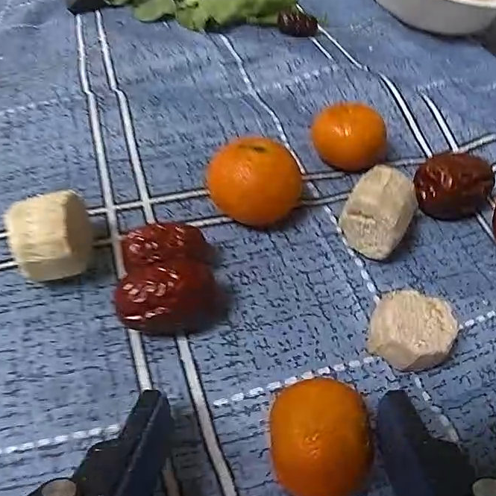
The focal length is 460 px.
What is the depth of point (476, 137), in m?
0.215
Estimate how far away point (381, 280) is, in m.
0.168
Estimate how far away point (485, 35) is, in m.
0.346
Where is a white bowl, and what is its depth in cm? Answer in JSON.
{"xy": [424, 8], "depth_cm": 29.4}
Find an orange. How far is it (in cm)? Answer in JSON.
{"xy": [320, 442], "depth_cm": 10.4}
